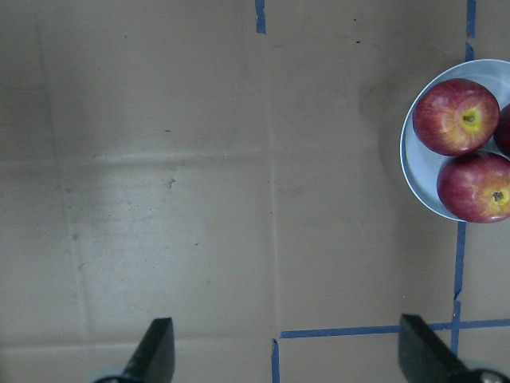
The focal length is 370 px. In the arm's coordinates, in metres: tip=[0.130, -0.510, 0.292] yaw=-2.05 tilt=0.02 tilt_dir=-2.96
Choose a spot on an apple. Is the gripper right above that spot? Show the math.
Apple: pixel (456, 116)
Going straight down, the gripper lands at: (265, 211)
Offset right in the image ≈ 0.186 m
Offset up in the image ≈ 0.104 m
Image right, in the arm's axes = (cos(yaw), sin(yaw)) = (cos(-2.05), sin(-2.05)) = (-0.461, -0.887)
Image up, in the arm's axes = (-sin(yaw), cos(yaw)) = (0.887, -0.461)
Move = offset right × image right + offset up × image up = 0.186 × (-0.461, -0.887) + 0.104 × (0.887, -0.461) = (0.007, -0.213) m
New position = tip + move = (0.130, -0.510) + (0.007, -0.213) = (0.137, -0.723) m
Distance to move = √(0.007² + (-0.213)²) = 0.213 m
Lined up (within 0.02 m)? 0.213 ≥ 0.02, so no
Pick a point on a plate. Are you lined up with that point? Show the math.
Plate: pixel (422, 163)
Going straight down, the gripper lands at: (265, 211)
Offset right in the image ≈ 0.184 m
Offset up in the image ≈ 0.054 m
Image right, in the arm's axes = (cos(yaw), sin(yaw)) = (cos(-2.05), sin(-2.05)) = (-0.461, -0.887)
Image up, in the arm's axes = (-sin(yaw), cos(yaw)) = (0.887, -0.461)
Move = offset right × image right + offset up × image up = 0.184 × (-0.461, -0.887) + 0.054 × (0.887, -0.461) = (-0.037, -0.188) m
New position = tip + move = (0.130, -0.510) + (-0.037, -0.188) = (0.093, -0.698) m
Distance to move = √((-0.037)² + (-0.188)²) = 0.192 m
Lined up (within 0.02 m)? 0.192 ≥ 0.02, so no
